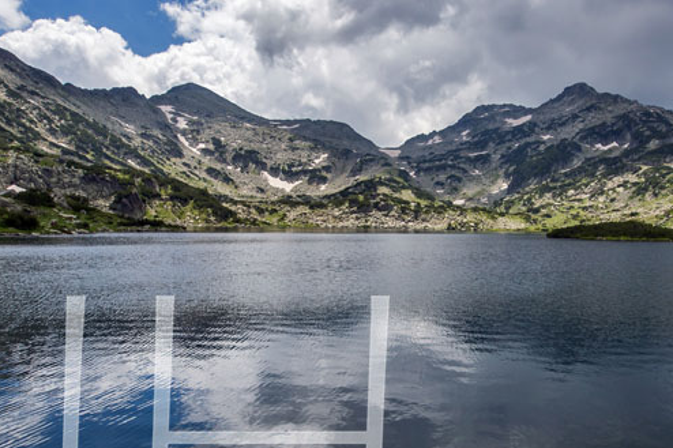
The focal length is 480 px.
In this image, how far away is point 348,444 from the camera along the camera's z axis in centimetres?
2148

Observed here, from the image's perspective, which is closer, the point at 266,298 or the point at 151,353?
the point at 151,353

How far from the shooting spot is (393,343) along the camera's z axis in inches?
1521

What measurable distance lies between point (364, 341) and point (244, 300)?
83.1 ft

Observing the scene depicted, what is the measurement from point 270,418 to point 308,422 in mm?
2141

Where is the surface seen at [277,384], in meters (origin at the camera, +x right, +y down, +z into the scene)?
(-3.56, 10.42, 29.73)

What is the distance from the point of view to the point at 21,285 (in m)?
71.9

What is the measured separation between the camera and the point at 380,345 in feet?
123

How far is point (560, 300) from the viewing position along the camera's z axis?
55154 mm

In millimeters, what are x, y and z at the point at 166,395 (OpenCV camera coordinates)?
(-9773, 10387, 28429)

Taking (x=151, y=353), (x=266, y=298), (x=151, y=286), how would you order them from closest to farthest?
(x=151, y=353) → (x=266, y=298) → (x=151, y=286)

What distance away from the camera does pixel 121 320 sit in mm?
49409

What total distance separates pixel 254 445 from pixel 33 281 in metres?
67.8

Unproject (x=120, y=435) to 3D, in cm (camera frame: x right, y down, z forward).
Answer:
(-1014, 1032, 2312)

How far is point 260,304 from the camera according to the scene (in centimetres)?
5775

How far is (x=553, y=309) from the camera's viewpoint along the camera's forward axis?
49925 millimetres

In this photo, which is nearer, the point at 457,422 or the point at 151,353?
the point at 457,422

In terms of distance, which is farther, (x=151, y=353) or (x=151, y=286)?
(x=151, y=286)

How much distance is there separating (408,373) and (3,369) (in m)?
27.1

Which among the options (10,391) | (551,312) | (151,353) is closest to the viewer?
(10,391)

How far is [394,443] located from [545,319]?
30839 mm

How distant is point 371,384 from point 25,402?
1941 centimetres

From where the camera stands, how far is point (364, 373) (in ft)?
102
